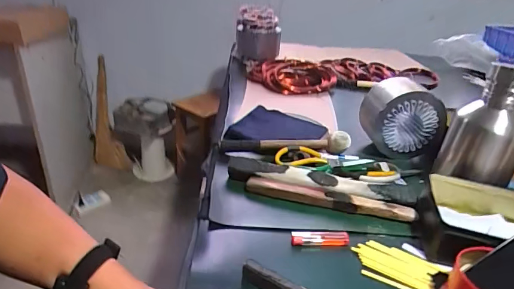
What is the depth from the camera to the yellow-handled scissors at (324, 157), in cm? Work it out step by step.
Edge pixels: (274, 158), (369, 159)
Physical size across the view ≈ 18.9 cm
Apparent size = sqrt((369 - 274)^2 + (159 - 158)^2) = 95 px
Focal length ≈ 380 px
Depth = focal length * physical size / apparent size = 380 * 18.9 / 95 = 75.6 cm
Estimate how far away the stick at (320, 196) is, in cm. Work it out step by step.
Edge pixels: (245, 182), (416, 217)
Physical size across the view ≈ 29.1 cm
Apparent size = sqrt((416 - 245)^2 + (217 - 182)^2) = 175 px
Depth = focal length * physical size / apparent size = 380 * 29.1 / 175 = 63.2 cm
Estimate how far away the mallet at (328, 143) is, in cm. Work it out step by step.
Edge pixels: (220, 141), (351, 141)
Physical size across the view ≈ 26.5 cm
Apparent size = 351 - 220 = 131 px
Depth = focal length * physical size / apparent size = 380 * 26.5 / 131 = 76.9 cm
